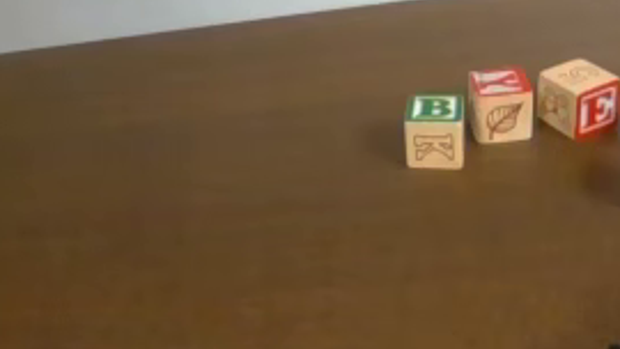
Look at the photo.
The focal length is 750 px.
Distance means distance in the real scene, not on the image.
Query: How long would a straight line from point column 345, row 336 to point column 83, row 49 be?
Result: 0.399 metres.
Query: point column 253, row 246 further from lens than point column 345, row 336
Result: Yes.
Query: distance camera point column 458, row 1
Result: 0.604 metres.
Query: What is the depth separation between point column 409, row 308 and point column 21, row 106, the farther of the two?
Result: 0.210 metres.
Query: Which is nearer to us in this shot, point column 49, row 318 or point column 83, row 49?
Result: Point column 49, row 318.
